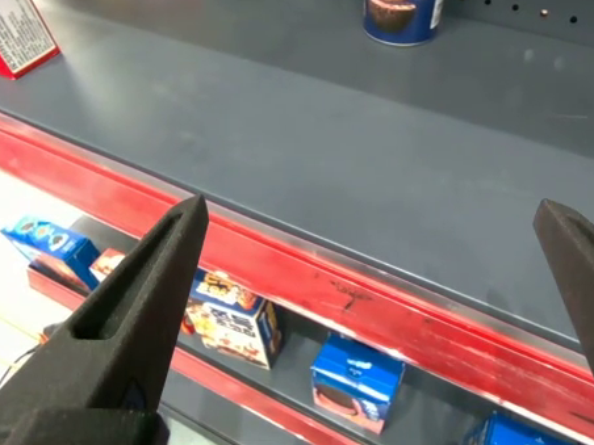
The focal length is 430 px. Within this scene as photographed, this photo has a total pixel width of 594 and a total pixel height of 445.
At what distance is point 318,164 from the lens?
289mm

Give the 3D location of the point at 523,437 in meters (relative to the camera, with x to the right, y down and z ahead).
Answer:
(0.217, 0.207, 0.388)

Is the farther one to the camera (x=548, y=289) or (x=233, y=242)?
(x=233, y=242)

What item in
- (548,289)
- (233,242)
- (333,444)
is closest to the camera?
(548,289)

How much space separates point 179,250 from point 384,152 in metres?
0.214

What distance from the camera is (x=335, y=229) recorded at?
0.257 m

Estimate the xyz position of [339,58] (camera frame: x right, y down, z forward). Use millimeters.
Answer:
(36, -137, 357)

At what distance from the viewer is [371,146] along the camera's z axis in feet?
0.973

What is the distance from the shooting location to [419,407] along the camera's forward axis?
538 mm

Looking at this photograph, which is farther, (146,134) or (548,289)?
(146,134)

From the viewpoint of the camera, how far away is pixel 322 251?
0.817ft

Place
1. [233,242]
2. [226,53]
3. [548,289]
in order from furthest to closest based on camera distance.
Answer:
1. [226,53]
2. [233,242]
3. [548,289]

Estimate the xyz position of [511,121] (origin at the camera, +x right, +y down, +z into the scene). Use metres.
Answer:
(0.159, -0.075, 0.303)

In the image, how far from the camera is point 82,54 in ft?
1.237

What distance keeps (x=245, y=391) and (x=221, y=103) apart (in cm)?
42.4

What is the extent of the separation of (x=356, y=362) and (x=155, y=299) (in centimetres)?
42.4

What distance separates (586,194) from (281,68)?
0.244 meters

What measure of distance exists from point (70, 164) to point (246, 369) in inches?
15.28

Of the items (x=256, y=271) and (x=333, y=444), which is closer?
(x=256, y=271)

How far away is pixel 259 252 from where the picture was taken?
10.29 inches

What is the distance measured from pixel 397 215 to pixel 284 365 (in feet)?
1.294

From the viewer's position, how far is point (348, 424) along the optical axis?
0.536 metres

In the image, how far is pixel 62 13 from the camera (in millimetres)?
418
